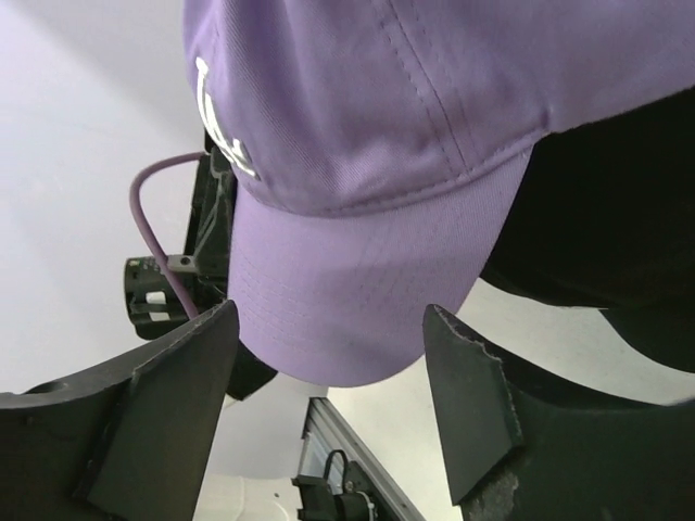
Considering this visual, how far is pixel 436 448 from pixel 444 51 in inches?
21.38

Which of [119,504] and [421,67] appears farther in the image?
[421,67]

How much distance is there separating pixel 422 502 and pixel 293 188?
0.553 metres

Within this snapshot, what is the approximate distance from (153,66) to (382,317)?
0.745 meters

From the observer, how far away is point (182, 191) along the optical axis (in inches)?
30.39

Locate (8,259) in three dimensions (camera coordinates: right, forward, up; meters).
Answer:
(-0.551, 0.682, 0.011)

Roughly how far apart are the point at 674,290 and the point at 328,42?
22.4 cm

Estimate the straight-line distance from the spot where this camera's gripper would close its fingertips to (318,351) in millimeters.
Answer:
36

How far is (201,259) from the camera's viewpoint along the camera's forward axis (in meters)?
0.252

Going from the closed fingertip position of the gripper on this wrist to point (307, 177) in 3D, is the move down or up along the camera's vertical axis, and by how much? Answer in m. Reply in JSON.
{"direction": "up", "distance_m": 0.046}

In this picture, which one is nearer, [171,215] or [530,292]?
[530,292]

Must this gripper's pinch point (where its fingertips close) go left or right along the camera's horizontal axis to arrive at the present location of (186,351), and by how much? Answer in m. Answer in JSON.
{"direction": "left", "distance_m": 0.032}

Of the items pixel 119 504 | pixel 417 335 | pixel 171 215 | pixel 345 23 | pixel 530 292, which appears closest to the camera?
pixel 119 504

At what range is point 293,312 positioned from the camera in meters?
0.176

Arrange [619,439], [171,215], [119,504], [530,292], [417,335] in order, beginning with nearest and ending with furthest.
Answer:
1. [619,439]
2. [119,504]
3. [417,335]
4. [530,292]
5. [171,215]

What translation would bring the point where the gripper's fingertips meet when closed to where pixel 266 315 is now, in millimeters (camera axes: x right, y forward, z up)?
(-29, 34, -4)

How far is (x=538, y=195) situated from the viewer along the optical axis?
0.205m

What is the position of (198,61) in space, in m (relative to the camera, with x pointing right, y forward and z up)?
(-0.050, 0.142, 0.069)

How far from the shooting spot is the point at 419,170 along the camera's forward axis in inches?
5.30

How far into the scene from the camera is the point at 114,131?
71.3cm

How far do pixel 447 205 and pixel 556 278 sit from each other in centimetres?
11.6

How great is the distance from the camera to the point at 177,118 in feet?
2.454

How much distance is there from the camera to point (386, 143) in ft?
0.432

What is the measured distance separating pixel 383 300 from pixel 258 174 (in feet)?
0.215

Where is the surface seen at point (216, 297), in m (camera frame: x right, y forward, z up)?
(-0.105, 0.339, -0.025)

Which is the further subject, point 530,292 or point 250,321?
point 530,292

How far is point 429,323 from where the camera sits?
14.0cm
